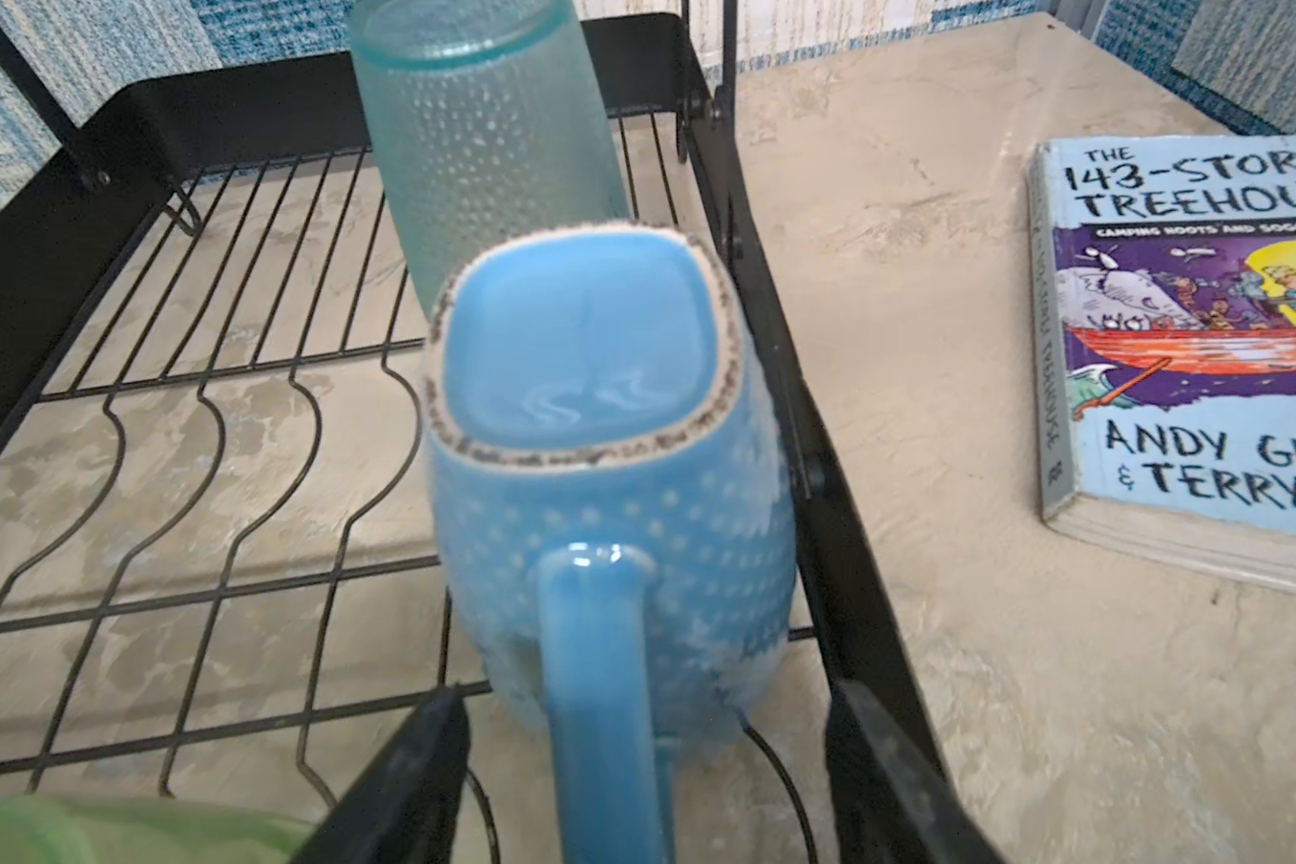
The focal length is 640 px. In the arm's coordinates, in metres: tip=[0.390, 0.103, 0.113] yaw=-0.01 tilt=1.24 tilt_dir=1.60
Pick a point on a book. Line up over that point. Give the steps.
Book: at (1286, 357)
Going straight down, the gripper lands at: (650, 734)
Offset right in the image ≈ 0.210 m
Offset up in the image ≈ 0.128 m
Image right, in the arm's axes = (cos(yaw), sin(yaw)) = (cos(-0.01), sin(-0.01)) = (1.000, -0.010)
Image up, in the arm's axes = (-sin(yaw), cos(yaw)) = (0.010, 1.000)
Move = offset right · image right + offset up · image up = 0.210 · (1.000, -0.010) + 0.128 · (0.010, 1.000) = (0.211, 0.126) m
Goal = tip + move = (0.390, 0.103) + (0.211, 0.126) = (0.601, 0.229) m
Length of the move = √(0.211² + 0.126²) = 0.246 m
Already lined up (within 0.02 m)? 0.246 ≥ 0.02, so no
